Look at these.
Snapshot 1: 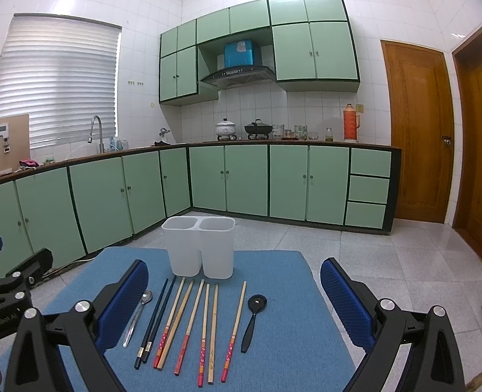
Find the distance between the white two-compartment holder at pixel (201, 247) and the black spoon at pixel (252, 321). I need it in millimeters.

It comes to 181 millimeters.

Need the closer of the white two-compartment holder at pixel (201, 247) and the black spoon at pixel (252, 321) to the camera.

Pretty sure it's the black spoon.

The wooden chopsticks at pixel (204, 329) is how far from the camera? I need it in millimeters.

Maybe 294 millimeters.

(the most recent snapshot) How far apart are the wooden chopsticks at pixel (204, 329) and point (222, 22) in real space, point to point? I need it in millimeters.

They're about 2608 millimeters apart.

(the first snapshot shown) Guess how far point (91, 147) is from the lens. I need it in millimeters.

1686 millimeters from the camera.

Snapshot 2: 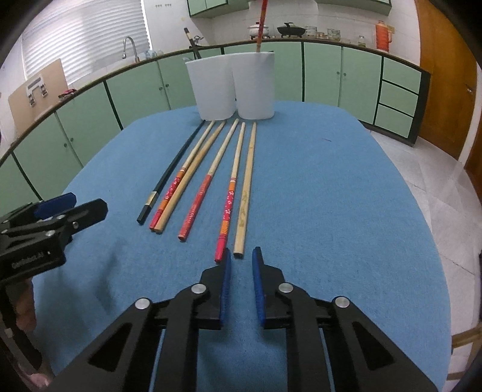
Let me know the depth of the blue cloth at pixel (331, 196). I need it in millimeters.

Around 158 millimeters.

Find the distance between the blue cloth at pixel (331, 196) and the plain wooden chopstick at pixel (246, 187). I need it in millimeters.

Close to 81 millimeters.

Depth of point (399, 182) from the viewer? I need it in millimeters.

Roughly 160 millimeters.

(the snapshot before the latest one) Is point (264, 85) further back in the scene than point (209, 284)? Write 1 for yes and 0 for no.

1

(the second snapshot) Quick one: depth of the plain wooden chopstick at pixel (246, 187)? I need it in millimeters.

171 millimeters.

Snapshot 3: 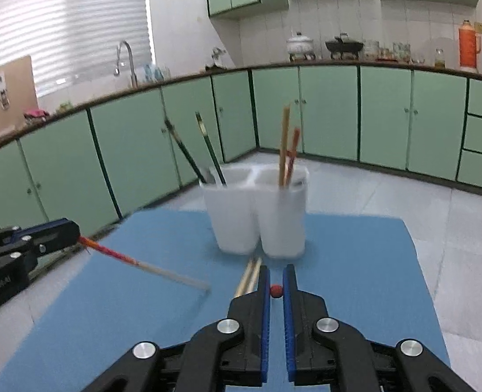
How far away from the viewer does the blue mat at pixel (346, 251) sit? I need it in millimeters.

Roughly 384 millimeters.

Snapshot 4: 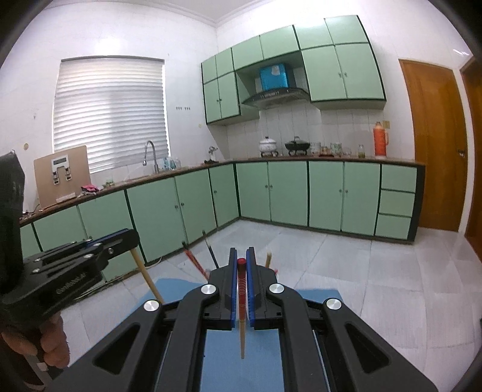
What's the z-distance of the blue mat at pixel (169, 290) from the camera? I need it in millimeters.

Roughly 510 millimeters.

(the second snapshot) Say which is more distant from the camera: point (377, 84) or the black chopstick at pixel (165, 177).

Point (377, 84), I'd say.

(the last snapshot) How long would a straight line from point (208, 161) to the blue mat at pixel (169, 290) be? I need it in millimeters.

approx 1792 millimeters

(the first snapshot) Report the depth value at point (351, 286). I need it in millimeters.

The depth is 83 millimeters.

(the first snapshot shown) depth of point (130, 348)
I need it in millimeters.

The camera is 237 millimeters from point (130, 348).

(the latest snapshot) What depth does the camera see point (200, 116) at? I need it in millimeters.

About 2381 millimeters.

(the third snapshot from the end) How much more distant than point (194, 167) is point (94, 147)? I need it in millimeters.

795 millimeters more distance.

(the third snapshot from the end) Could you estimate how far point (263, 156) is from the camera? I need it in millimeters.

213 millimeters or so.

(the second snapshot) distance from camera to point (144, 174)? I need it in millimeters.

223 millimeters from the camera.

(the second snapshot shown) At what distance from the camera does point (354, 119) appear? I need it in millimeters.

289 millimeters from the camera.

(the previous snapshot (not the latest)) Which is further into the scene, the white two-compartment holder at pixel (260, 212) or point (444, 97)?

That would be point (444, 97).

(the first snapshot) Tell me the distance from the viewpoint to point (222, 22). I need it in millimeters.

It's roughly 1787 millimeters from the lens.

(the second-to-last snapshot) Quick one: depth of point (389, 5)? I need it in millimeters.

Point (389, 5) sits about 1513 millimeters away.

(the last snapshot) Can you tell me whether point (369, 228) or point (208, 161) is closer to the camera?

Point (369, 228).

